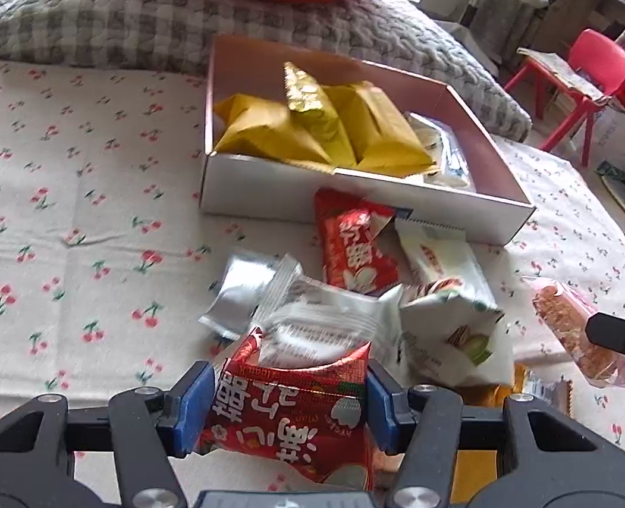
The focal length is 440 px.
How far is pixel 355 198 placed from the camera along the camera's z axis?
10.95 inches

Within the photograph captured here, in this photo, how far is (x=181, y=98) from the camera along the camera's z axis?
35.7 centimetres

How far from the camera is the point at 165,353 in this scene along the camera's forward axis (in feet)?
0.680

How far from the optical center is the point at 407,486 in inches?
2.48

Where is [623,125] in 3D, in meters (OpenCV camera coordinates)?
(1.222, -0.508, 1.363)

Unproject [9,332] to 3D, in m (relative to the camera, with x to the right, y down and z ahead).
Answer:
(-0.153, 0.039, 0.184)

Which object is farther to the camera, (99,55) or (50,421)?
(99,55)

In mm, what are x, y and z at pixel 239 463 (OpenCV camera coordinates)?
(-32, 94, 182)

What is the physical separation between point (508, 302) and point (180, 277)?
0.758ft

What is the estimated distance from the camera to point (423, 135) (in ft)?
1.311

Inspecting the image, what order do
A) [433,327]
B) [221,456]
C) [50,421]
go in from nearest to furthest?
[50,421] < [221,456] < [433,327]

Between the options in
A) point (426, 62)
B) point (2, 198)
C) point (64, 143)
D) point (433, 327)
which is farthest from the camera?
point (426, 62)

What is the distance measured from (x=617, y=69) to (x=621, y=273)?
1.388 m

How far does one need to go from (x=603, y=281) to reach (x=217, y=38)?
443 millimetres

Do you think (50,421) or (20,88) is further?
(20,88)

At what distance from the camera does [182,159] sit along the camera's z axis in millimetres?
306

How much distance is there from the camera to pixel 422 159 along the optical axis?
1.152ft

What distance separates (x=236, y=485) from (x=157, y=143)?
24.3 cm

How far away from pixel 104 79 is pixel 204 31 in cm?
10.5

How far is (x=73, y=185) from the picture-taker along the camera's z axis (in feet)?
0.854

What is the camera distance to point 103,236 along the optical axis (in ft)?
0.794

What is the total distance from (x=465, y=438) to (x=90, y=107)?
358mm

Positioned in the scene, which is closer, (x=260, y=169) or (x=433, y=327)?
(x=433, y=327)
